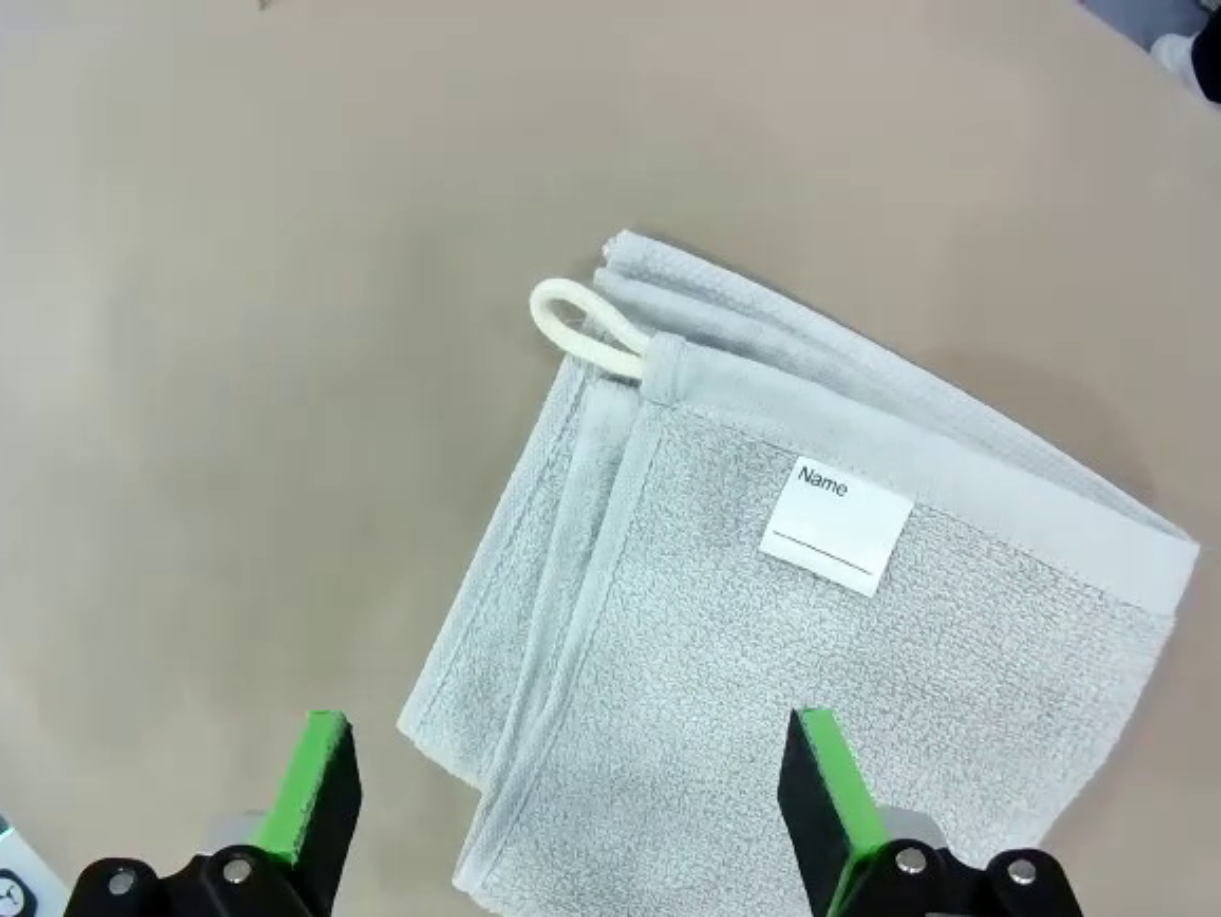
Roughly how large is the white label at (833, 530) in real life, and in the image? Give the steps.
Physical size ≈ 2.6 cm
Edge pixels: (816, 572), (855, 478)
Size in pixels = √((855 − 816)² + (572 − 478)²) = 102 px
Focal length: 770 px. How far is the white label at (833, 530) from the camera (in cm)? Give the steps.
Distance = focal length × physical size / size in pixels = 770 × 2.6 / 102 = 19.6 cm
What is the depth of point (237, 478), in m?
0.25
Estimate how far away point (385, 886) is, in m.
0.28
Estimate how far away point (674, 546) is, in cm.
20.3
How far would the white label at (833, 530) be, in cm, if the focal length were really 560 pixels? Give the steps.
Distance = focal length × physical size / size in pixels = 560 × 2.6 / 102 = 14.3 cm
